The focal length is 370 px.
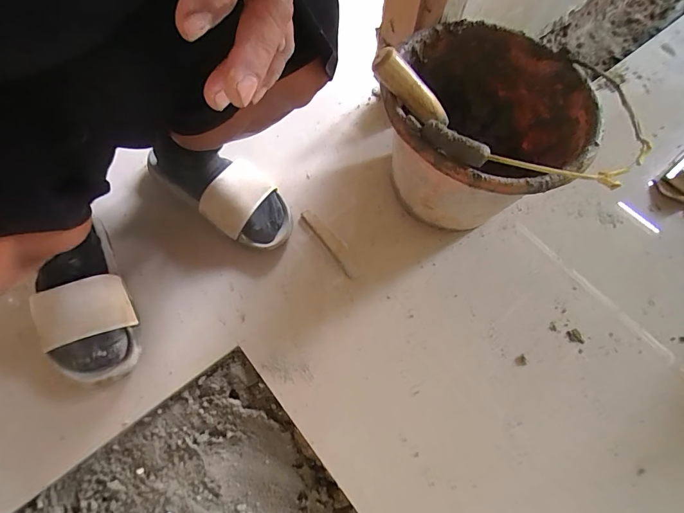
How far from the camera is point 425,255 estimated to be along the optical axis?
1.879 ft

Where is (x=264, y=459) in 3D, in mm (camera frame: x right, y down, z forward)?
(-98, 257, 471)

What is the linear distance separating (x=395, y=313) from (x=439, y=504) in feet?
0.774

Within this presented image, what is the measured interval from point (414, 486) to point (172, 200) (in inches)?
21.00

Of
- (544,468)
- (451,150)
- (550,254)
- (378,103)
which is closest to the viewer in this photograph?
(451,150)

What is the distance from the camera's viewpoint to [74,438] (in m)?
0.450

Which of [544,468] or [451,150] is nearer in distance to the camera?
[451,150]

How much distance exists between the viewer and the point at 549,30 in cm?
82.3

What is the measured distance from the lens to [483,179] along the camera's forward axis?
413 millimetres

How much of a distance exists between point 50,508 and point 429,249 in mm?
580

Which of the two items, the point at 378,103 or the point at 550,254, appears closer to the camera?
the point at 550,254

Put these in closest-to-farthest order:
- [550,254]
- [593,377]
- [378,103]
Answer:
[593,377] → [550,254] → [378,103]

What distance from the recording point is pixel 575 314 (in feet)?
1.772

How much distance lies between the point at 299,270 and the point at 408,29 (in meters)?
0.403

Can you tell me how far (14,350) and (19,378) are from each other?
0.039m

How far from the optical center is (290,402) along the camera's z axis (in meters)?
0.481

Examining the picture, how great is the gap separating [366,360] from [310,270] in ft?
0.510

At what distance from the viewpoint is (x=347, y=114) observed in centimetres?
71.1

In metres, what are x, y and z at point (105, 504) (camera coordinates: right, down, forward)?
(-0.278, 0.292, 0.438)

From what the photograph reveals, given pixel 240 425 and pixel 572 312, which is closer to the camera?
pixel 240 425

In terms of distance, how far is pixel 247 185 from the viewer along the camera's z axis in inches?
22.49

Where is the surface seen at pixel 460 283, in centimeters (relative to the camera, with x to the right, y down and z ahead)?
(18.0, 4.1, 56.4)

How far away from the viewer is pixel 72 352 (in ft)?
1.525
